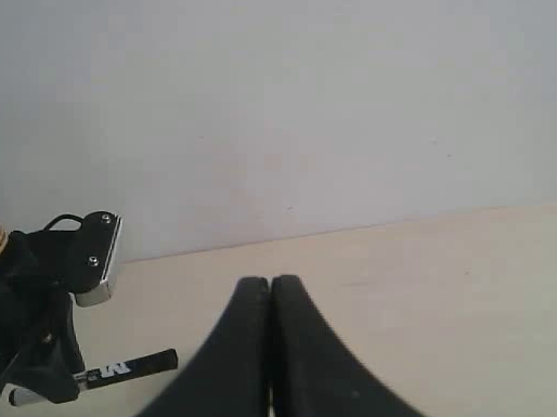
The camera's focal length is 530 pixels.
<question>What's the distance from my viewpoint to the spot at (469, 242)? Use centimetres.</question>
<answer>60.7 centimetres.</answer>
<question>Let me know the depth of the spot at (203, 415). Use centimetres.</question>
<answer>6.9 centimetres.</answer>
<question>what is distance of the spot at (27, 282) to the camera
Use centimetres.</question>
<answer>35.7 centimetres.</answer>
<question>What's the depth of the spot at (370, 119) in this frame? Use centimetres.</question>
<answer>64.3 centimetres.</answer>
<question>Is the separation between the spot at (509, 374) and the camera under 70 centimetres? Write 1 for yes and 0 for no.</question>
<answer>1</answer>
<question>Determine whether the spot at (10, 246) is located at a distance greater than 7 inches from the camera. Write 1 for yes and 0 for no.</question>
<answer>1</answer>
